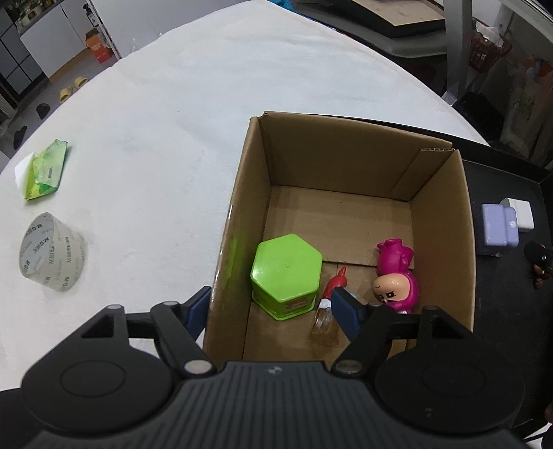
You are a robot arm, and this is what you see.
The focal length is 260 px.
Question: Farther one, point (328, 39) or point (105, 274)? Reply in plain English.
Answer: Point (328, 39) is the farther one.

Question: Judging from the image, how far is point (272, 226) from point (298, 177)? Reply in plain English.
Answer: Around 5 centimetres, point to point.

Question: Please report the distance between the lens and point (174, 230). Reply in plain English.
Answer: 25 centimetres, roughly.

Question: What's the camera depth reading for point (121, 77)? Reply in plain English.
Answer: The depth is 39 centimetres.

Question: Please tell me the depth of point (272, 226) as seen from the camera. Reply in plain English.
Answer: Depth: 23 centimetres.

